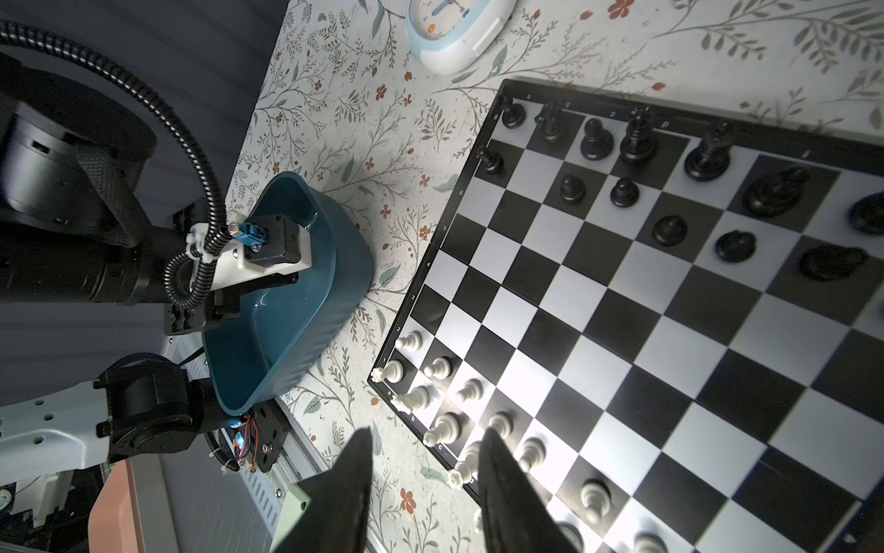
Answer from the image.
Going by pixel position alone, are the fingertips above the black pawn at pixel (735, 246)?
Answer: No.
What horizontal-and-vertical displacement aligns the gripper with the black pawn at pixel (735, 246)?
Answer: Just 161 mm to the right and 25 mm up.
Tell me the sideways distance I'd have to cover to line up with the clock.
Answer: For the clock: 26 mm to the right.
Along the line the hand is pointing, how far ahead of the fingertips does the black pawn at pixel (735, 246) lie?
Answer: Around 85 mm to go.
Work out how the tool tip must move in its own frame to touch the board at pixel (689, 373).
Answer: In the gripper's frame, the offset from the fingertips to the board at pixel (689, 373) is 149 mm to the right, 40 mm down and 68 mm forward.
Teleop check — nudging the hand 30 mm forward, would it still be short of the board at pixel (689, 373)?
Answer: yes
